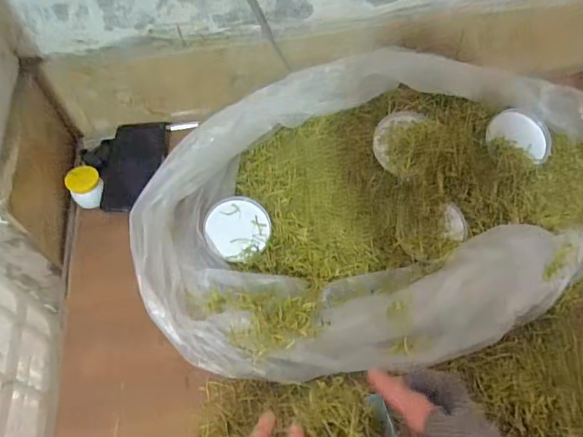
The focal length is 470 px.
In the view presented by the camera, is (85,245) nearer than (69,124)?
Yes

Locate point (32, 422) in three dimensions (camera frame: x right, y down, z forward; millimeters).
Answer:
(-318, 251, 594)

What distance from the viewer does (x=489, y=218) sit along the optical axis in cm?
58.8

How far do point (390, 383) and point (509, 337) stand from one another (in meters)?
0.252

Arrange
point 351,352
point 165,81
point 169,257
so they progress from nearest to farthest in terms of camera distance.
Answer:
point 351,352, point 169,257, point 165,81

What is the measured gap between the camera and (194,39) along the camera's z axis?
688mm

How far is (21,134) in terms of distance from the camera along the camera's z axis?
24.55 inches

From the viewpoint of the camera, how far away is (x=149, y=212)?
1.727 ft

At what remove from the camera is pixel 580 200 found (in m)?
0.584

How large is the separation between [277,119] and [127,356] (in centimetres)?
33.5

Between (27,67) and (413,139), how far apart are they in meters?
0.536

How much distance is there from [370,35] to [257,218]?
13.25 inches

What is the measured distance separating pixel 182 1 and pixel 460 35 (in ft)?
1.368

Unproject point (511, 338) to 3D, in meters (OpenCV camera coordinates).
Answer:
(0.266, 0.145, 0.564)

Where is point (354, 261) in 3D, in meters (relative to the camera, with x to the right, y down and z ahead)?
(0.080, 0.054, 0.595)

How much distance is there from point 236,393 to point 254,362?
0.184 ft

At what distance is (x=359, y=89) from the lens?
56.9 cm

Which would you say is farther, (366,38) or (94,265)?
(366,38)

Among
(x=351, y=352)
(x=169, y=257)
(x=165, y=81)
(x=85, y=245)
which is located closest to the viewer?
(x=351, y=352)

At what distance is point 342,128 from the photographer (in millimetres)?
617

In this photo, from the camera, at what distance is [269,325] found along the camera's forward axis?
53.6cm

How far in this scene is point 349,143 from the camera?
24.16 inches

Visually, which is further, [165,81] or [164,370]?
[165,81]
